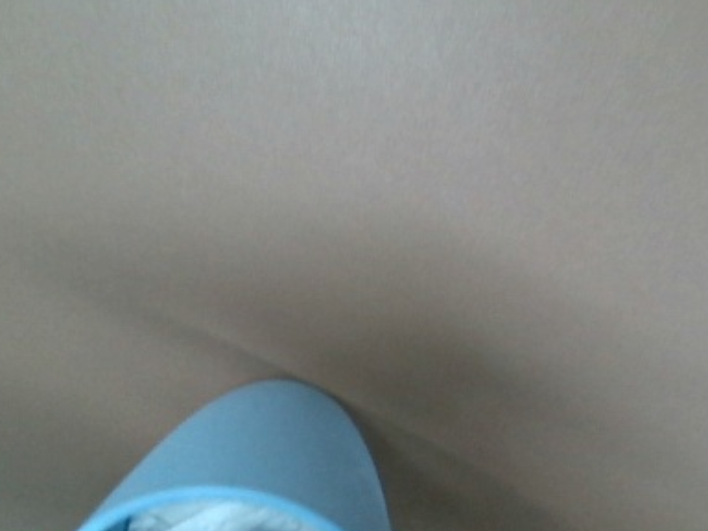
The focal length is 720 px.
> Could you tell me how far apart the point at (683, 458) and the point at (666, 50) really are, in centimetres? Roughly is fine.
14 cm.
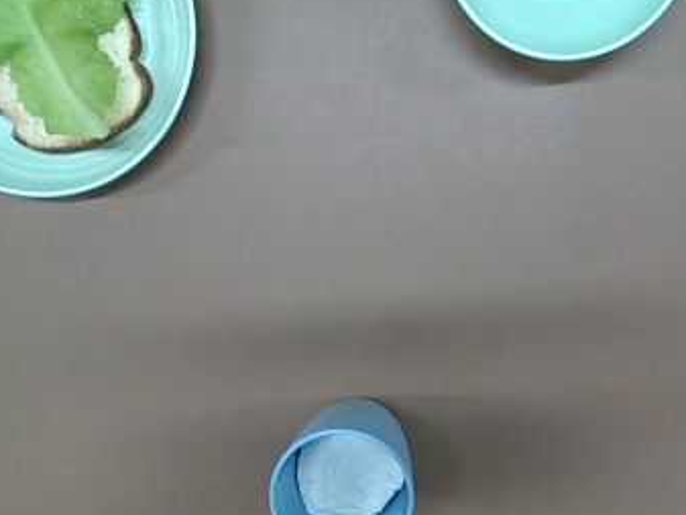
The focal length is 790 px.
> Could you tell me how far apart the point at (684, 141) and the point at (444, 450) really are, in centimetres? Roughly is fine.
25 cm.
